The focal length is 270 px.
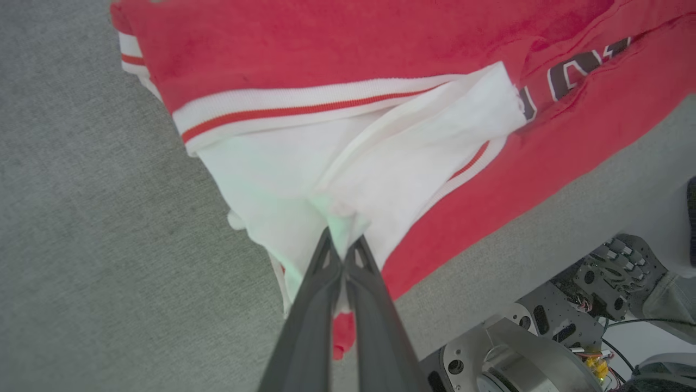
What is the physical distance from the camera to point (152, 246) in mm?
150

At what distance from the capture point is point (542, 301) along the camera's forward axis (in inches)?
20.01

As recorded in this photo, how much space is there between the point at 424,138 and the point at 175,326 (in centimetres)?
18.2

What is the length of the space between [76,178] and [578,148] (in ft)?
1.025

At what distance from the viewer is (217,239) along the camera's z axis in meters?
0.154

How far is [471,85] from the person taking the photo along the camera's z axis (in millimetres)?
148

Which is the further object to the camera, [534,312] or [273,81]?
[534,312]

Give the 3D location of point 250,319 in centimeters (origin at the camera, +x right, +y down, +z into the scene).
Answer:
(-5.9, 8.1, 16.4)

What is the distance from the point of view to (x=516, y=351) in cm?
40.2

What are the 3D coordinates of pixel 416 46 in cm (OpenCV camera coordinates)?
(3.9, -7.9, 14.7)

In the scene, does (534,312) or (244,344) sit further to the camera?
(534,312)

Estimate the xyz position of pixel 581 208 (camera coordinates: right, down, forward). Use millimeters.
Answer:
(179, 15, 199)

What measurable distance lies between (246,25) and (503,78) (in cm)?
14.2

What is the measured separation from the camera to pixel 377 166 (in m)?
0.140

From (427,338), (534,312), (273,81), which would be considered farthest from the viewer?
(534,312)

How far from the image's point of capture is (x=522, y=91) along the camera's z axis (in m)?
0.162

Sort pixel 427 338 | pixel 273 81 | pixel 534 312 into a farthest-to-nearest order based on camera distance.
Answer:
pixel 534 312
pixel 427 338
pixel 273 81

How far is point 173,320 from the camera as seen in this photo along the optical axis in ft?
0.512

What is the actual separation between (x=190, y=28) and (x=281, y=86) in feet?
0.162

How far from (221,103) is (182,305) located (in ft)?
0.393

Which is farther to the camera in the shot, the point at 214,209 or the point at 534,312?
the point at 534,312

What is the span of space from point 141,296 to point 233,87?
0.131 meters

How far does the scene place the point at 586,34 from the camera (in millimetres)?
167
